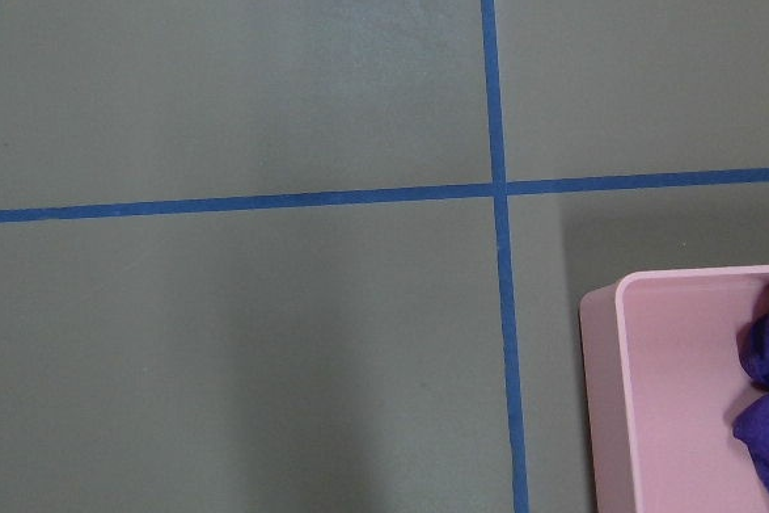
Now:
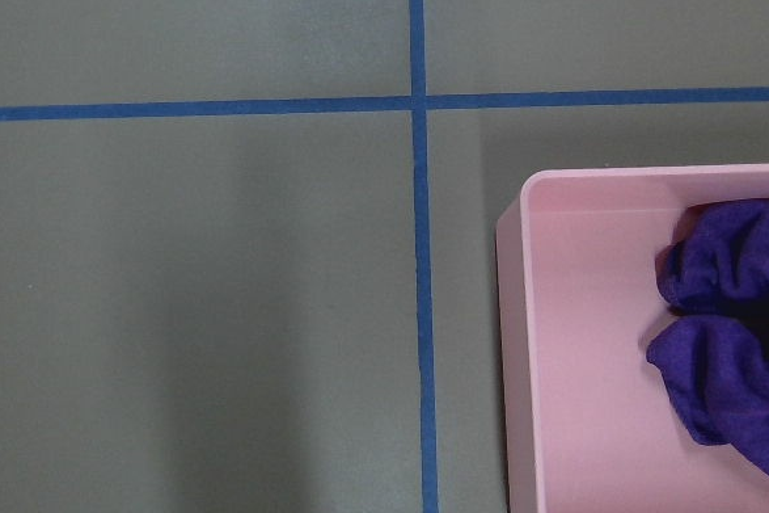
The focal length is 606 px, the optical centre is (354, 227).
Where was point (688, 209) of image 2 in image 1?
[766, 287]
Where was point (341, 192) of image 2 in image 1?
[429, 275]
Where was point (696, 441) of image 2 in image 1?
out of view
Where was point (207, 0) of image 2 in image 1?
[298, 99]
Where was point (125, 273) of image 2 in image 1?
[230, 356]
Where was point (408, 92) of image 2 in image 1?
[489, 179]
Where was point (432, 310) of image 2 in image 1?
[521, 387]
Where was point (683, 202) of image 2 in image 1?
[763, 282]
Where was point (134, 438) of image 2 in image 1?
[243, 512]
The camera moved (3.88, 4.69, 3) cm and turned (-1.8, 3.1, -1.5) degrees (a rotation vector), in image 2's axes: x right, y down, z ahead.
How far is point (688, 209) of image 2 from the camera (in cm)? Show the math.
Same point in image 1: (766, 287)
Lens distortion: small
With the camera's turn undone = (766, 287) rotated by (1.8, -3.1, 1.5) degrees = (717, 276)
Parallax in y = 276 - 209 = 67 px
Pixels from centre = 276 - 227 = 49 px
Depth = (focal length * move down - pixels from centre * move ahead) / parallax = (606 * 4.69 - 49 * 3) / 67 = (2842.14 - 147) / 67 = 2695.14 / 67 = 40.2 cm
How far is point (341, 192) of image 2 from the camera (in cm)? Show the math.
Same point in image 1: (429, 275)
Lens distortion: small
With the camera's turn undone = (429, 275) rotated by (1.8, -3.1, 1.5) degrees = (395, 257)
Parallax in y = 257 - 192 = 65 px
Pixels from centre = 257 - 227 = 30 px
Depth = (focal length * move down - pixels from centre * move ahead) / parallax = (606 * 4.69 - 30 * 3) / 65 = (2842.14 - 90) / 65 = 2752.14 / 65 = 42.3 cm
